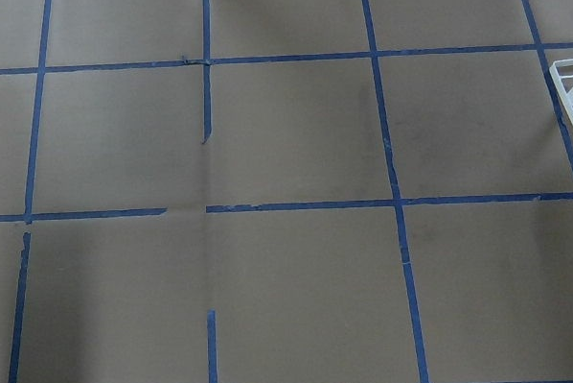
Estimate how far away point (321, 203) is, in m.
0.878
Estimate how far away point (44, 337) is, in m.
0.826
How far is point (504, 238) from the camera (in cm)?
84.1
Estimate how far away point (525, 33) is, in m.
0.972
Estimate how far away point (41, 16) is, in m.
1.037
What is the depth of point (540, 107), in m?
0.919
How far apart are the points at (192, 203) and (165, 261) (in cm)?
8.9
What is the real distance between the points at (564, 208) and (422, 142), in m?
0.196
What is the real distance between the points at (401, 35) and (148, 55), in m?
0.375
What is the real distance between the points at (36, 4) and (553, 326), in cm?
85.3
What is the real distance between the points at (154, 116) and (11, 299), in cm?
32.0
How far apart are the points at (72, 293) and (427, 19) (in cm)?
65.0
